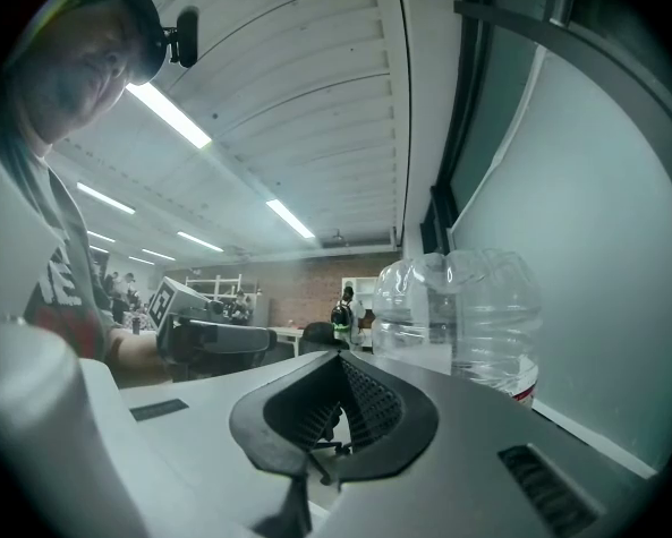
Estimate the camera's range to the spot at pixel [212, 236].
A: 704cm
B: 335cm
B
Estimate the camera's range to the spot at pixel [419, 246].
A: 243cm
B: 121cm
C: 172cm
A
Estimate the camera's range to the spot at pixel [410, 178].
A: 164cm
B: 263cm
A
